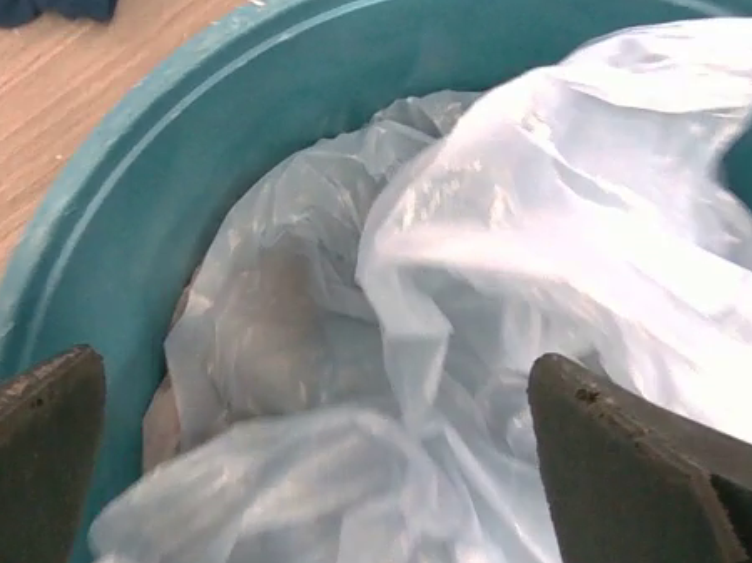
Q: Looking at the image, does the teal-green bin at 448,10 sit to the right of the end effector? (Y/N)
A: Y
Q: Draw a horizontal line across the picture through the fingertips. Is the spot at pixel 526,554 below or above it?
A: below
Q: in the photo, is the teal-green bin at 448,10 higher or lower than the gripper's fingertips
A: higher
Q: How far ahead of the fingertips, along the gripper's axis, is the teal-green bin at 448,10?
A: about 7.6 cm
